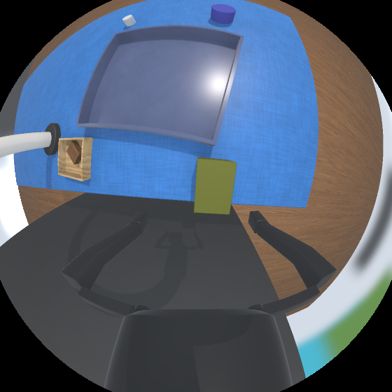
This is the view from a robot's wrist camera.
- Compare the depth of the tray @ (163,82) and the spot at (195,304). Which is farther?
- The spot at (195,304).
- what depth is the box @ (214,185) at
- 16.9 cm.
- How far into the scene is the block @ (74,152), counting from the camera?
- 18.5 cm.
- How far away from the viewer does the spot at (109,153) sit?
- 20.8 cm.
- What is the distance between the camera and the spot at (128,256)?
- 40.7 cm.
